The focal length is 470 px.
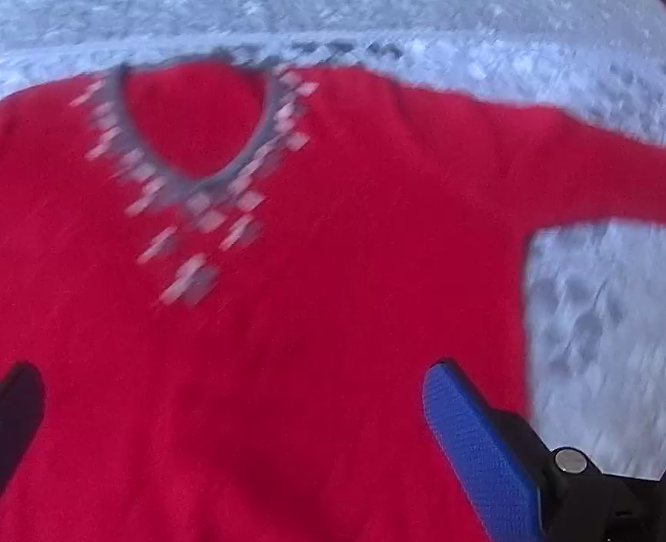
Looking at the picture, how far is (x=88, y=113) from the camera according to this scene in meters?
0.346

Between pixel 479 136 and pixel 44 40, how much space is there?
446mm

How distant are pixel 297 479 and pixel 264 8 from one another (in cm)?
45.6

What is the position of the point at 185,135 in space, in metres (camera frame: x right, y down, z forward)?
(-0.115, -0.107, 0.352)

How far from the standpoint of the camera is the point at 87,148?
330 mm

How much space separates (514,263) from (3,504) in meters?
0.363

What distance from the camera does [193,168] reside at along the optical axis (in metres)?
0.339

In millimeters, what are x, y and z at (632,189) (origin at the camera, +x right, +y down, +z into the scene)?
(291, -66, 381)

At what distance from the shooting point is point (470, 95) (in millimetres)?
416

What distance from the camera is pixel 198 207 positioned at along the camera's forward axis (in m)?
0.320

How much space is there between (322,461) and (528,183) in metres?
0.271

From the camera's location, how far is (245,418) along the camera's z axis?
25.0 centimetres

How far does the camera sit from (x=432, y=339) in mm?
293

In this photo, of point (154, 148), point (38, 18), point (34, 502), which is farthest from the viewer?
point (38, 18)

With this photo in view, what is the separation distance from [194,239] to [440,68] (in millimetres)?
302

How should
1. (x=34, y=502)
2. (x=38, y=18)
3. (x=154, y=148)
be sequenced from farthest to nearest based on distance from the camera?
(x=38, y=18) > (x=154, y=148) > (x=34, y=502)

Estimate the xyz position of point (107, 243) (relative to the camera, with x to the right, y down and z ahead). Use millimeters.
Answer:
(-149, -17, 289)

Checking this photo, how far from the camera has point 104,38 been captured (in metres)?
0.399

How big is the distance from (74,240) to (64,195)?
0.045 meters

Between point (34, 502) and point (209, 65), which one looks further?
point (209, 65)

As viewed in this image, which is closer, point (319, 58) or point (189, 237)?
point (189, 237)

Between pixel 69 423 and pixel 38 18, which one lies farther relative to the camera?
pixel 38 18

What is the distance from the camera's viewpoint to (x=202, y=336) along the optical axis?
0.270 metres
